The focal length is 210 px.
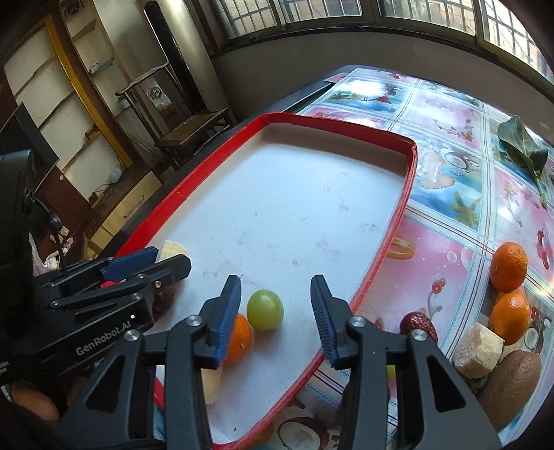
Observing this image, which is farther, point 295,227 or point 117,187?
point 117,187

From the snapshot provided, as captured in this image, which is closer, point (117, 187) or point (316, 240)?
point (316, 240)

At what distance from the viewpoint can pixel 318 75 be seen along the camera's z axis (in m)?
1.036

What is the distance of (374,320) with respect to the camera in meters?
0.115

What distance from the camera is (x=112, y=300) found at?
0.076 meters

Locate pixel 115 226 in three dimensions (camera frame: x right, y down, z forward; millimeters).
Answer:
(-1167, -9, 1237)

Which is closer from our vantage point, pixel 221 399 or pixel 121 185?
pixel 221 399

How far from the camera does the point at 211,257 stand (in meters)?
0.173

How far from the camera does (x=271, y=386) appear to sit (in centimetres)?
10.4

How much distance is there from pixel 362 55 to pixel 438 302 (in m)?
1.212

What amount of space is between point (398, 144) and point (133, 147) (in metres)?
1.879

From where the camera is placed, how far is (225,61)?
1.307 meters

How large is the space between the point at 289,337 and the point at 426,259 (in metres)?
0.111

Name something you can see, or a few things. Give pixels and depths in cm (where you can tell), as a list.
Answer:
- green grape (265, 309): 11.7 cm
- orange (239, 335): 10.4 cm
- kiwi (511, 378)

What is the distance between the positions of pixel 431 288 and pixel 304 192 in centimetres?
13.2

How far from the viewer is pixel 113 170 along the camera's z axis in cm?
139.7

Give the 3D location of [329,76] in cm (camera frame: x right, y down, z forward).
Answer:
(12.2, -34.2, 38.0)

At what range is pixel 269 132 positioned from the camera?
0.257m
